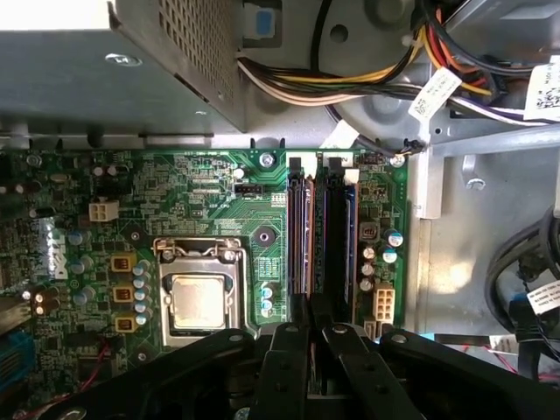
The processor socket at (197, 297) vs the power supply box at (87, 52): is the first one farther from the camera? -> yes
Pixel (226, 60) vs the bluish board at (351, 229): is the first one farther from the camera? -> no
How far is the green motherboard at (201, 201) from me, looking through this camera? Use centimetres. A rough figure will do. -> 20 centimetres
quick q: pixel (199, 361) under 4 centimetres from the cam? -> no
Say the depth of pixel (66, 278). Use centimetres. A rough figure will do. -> 20 centimetres
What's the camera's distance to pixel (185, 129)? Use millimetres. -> 179 millimetres
